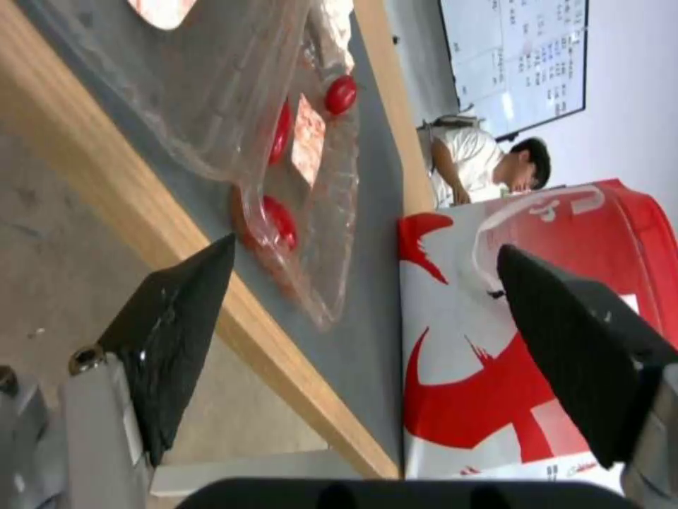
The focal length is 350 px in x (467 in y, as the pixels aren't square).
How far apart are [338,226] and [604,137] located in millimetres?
3498

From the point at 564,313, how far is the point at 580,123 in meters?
3.47

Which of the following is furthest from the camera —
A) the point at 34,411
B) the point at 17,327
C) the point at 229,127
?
the point at 17,327

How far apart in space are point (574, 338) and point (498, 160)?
7.732ft

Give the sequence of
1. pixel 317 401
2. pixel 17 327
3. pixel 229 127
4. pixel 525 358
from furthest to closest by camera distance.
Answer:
1. pixel 17 327
2. pixel 525 358
3. pixel 317 401
4. pixel 229 127

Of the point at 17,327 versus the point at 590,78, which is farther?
the point at 590,78

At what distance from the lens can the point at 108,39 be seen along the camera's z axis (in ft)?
0.45

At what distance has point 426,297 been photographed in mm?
436

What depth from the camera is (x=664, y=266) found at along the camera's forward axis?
0.29 m

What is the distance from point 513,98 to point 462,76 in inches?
17.78

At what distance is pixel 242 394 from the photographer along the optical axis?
1192 millimetres

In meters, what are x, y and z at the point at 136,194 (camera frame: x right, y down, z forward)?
(-0.085, -0.019, 0.143)

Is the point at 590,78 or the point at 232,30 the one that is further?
the point at 590,78

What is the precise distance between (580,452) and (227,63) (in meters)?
0.40

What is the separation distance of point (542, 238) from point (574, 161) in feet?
10.87

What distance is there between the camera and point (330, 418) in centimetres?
26.7

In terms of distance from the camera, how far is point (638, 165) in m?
2.91

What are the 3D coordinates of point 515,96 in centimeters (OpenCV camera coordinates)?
(151.8, -102.6, 292.0)

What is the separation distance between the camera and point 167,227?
0.506ft

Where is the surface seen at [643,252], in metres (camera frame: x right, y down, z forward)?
(0.271, -0.002, 0.301)

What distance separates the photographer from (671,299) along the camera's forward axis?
0.29 meters

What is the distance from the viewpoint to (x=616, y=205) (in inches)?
13.08
